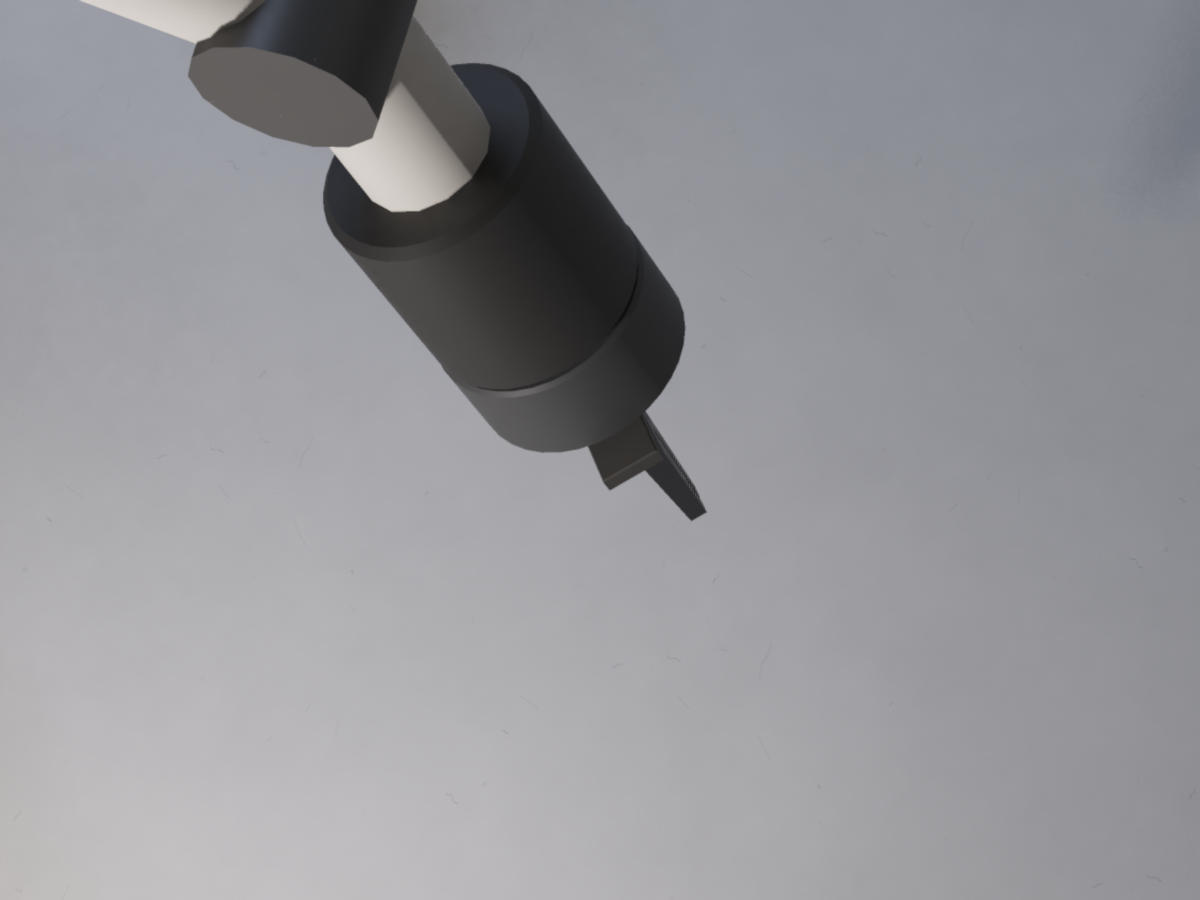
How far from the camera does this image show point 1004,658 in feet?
3.96

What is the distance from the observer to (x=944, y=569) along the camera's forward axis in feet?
4.01

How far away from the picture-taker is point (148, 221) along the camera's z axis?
1275 mm

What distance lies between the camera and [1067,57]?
1304 mm

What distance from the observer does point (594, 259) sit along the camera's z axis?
908 millimetres

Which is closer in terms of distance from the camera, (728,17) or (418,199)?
(418,199)

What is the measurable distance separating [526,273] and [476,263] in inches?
0.72

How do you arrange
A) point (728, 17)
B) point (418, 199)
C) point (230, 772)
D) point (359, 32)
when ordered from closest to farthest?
point (359, 32) < point (418, 199) < point (230, 772) < point (728, 17)

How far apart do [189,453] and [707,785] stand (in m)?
0.26

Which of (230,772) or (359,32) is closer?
(359,32)

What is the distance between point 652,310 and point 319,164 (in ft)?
1.25

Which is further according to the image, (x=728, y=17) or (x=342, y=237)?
(x=728, y=17)

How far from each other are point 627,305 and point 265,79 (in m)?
0.16

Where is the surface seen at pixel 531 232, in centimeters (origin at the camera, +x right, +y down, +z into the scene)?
(-2.0, -6.5, 88.2)

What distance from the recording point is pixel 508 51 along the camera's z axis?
1.30 meters

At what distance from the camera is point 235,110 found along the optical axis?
2.776 feet

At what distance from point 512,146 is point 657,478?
0.573ft

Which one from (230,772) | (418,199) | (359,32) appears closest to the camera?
(359,32)

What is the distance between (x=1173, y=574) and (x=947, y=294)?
153mm

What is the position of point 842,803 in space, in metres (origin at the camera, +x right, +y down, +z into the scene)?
(0.097, 0.142, 1.187)

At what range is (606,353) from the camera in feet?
3.04

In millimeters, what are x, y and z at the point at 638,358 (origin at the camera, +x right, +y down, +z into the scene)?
(12, -29, 937)

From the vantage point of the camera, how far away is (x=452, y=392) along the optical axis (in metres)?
1.25
